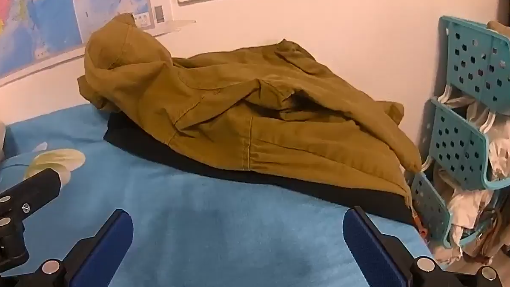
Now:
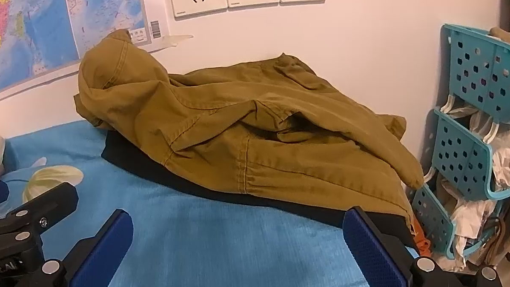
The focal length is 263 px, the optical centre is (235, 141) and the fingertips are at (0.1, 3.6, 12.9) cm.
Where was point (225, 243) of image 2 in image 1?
[230, 221]
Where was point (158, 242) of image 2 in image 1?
[162, 221]
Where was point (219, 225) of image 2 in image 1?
[223, 203]
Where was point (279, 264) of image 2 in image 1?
[283, 241]
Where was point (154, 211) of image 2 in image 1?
[158, 191]
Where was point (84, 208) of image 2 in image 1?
[85, 190]
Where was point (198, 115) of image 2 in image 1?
[202, 95]
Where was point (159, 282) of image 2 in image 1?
[163, 260]
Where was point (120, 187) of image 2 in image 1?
[123, 169]
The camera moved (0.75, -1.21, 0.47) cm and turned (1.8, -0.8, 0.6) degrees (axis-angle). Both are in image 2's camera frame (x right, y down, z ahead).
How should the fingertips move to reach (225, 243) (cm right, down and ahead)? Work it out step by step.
In image 1: (230, 221)
Lens distortion: too large to triangulate
Depth by eye ≈ 21.3 cm
Right of the camera ≈ -0.8 cm
Down from the camera ≈ 8.8 cm
Offset = (right, down, depth) − fingertips = (-0.8, 8.8, 21.3) − (0.1, 3.6, 12.9) = (-0.9, 5.2, 8.4) cm
Between the fingers? no
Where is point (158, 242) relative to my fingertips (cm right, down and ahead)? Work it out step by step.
In image 1: (162, 221)
Lens distortion: too large to triangulate
Depth by eye ≈ 21.8 cm
Right of the camera ≈ -7.0 cm
Down from the camera ≈ 9.2 cm
Offset = (right, down, depth) − fingertips = (-7.0, 9.2, 21.8) − (0.1, 3.6, 12.9) = (-7.1, 5.6, 8.9) cm
Between the fingers? no
